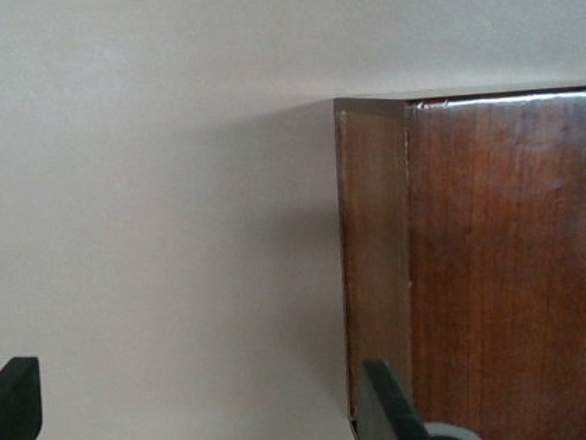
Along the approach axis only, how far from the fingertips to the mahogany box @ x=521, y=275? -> 17.5 cm
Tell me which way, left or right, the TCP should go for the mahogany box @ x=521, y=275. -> Right
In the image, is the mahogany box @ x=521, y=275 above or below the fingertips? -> Above
